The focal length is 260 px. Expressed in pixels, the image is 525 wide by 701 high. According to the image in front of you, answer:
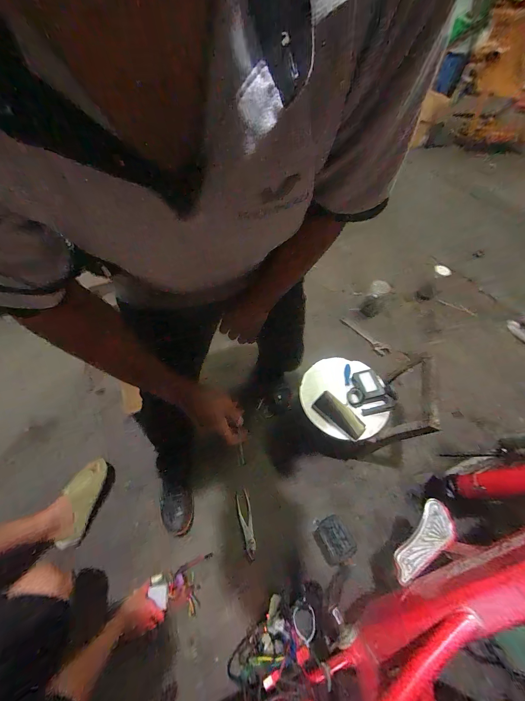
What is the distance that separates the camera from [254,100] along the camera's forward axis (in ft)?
0.459

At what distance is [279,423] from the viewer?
105.6cm

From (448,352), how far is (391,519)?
3.034 ft

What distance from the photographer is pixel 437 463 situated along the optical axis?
0.992 metres

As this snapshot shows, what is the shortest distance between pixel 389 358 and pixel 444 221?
958mm

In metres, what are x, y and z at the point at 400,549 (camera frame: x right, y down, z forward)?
(0.296, 0.428, 0.567)

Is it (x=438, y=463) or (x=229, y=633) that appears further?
(x=438, y=463)

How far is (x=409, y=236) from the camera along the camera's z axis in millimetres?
1564

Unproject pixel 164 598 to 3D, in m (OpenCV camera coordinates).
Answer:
(-0.267, 0.675, 0.719)

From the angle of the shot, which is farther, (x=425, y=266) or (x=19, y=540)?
(x=425, y=266)

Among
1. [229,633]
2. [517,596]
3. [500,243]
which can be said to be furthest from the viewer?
[500,243]

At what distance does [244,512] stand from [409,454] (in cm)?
69.6

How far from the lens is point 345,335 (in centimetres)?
133.1

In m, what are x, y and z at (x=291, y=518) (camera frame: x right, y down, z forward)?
(0.096, 0.553, 0.872)

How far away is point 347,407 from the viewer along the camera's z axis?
0.834 metres

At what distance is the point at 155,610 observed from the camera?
2.287ft

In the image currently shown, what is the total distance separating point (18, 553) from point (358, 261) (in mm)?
1635

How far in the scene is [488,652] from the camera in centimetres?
58.9

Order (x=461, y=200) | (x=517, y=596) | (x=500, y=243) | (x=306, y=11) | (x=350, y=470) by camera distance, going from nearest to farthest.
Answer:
(x=306, y=11) → (x=517, y=596) → (x=350, y=470) → (x=500, y=243) → (x=461, y=200)

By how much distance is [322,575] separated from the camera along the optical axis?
77.0cm

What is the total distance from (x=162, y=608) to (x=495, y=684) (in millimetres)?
839

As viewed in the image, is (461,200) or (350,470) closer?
(350,470)

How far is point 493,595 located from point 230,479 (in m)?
0.681
